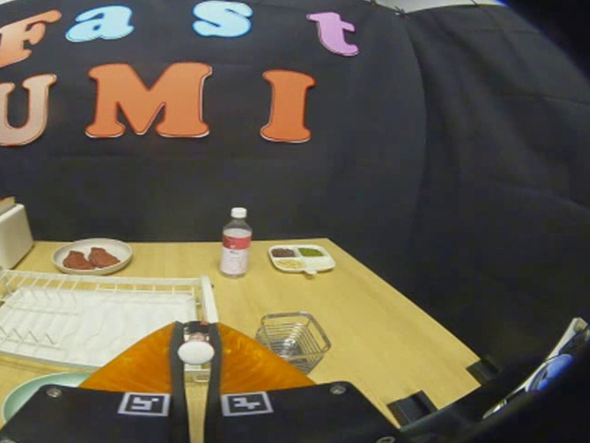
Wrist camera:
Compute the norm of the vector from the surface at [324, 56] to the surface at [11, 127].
Looks like 95.9 centimetres.
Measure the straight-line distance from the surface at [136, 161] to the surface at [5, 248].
I get 43.9 centimetres.
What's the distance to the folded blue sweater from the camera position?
This image doesn't seem to have a folded blue sweater in it.
